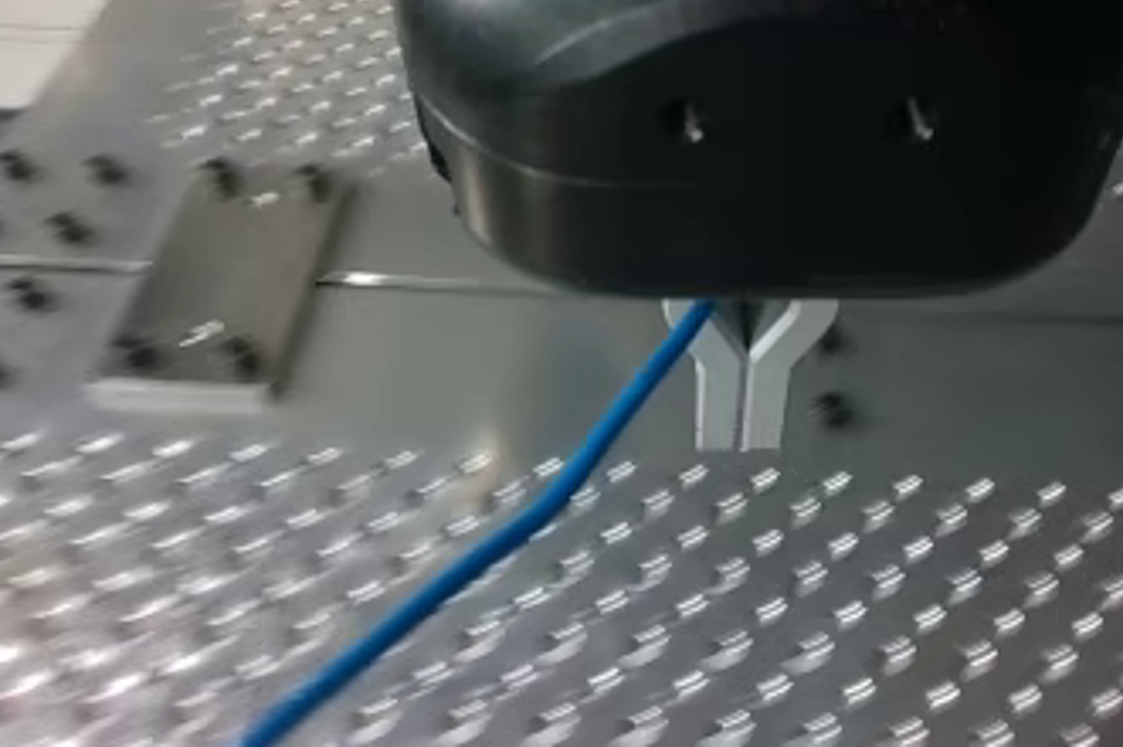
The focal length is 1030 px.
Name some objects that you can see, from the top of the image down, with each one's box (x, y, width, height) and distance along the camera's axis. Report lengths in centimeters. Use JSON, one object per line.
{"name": "black bolt", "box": [85, 153, 44, 34], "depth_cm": 34.9}
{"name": "black bolt", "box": [200, 156, 41, 41], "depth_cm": 34.8}
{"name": "black bolt", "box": [295, 163, 37, 41], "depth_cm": 34.9}
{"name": "metal plate", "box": [88, 163, 261, 248], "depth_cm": 30.4}
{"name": "black bolt", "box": [47, 211, 45, 33], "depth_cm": 32.9}
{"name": "black bolt", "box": [7, 275, 47, 37], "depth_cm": 30.8}
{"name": "black bolt", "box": [217, 336, 44, 44], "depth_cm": 29.6}
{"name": "black bolt", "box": [112, 336, 51, 38], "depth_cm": 29.2}
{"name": "black bolt", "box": [811, 394, 44, 34], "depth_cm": 29.8}

